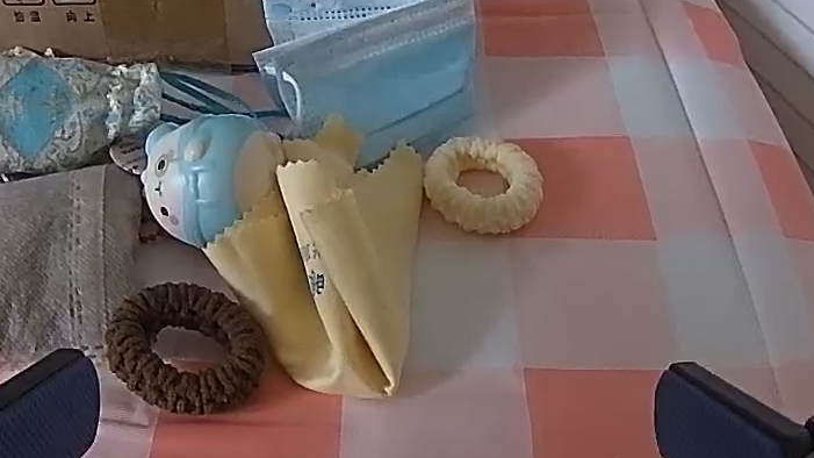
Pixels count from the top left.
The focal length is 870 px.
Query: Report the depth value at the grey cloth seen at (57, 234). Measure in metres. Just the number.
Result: 0.277
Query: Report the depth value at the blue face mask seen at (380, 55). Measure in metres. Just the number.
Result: 0.319
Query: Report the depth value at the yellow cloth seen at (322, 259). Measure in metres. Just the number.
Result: 0.258
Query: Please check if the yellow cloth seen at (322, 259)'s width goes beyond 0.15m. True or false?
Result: False.
